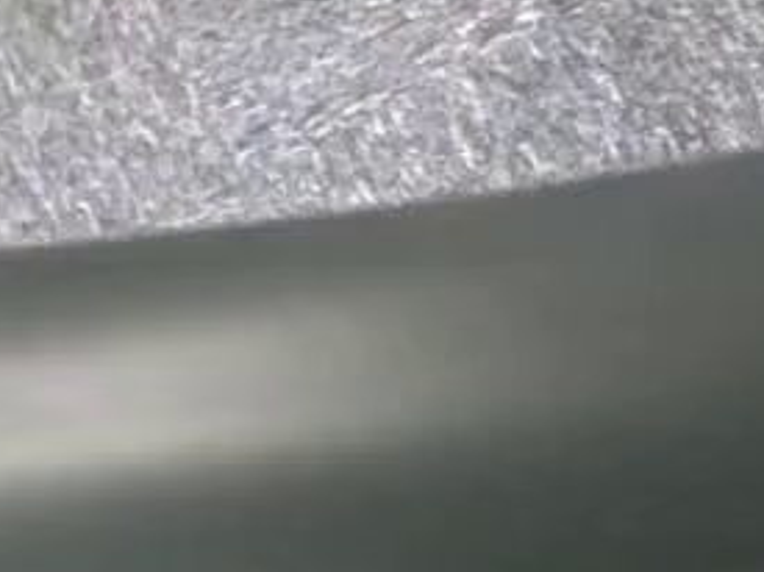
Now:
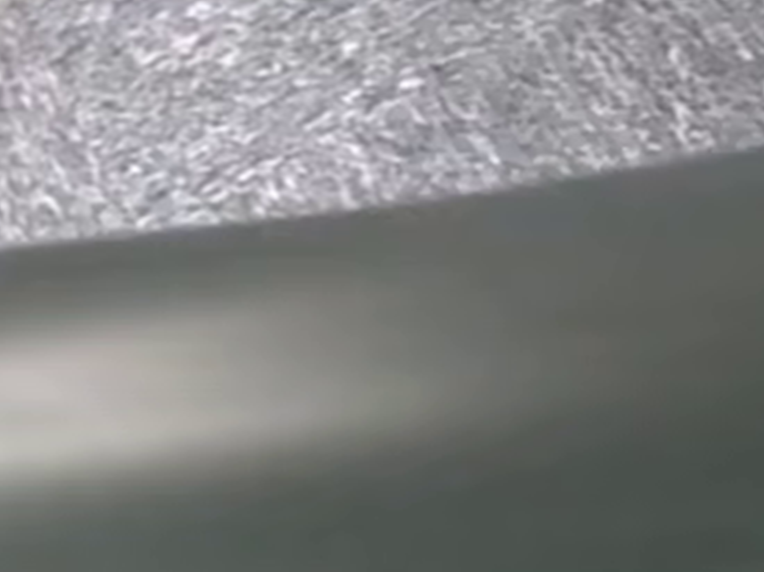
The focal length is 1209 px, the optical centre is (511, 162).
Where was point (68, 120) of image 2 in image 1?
[167, 50]
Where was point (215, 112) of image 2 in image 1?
[320, 43]
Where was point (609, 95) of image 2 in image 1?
[742, 32]
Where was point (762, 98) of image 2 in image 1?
out of view
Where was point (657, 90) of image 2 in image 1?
out of view
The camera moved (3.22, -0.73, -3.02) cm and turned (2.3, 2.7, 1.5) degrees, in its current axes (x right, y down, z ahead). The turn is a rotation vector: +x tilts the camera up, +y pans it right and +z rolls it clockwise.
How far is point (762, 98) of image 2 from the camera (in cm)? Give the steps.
In image 1: out of view, so can't triangulate
Estimated depth ≈ 58.0 cm
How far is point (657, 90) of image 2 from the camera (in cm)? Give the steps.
In image 1: out of view, so can't triangulate
Estimated depth ≈ 59.5 cm
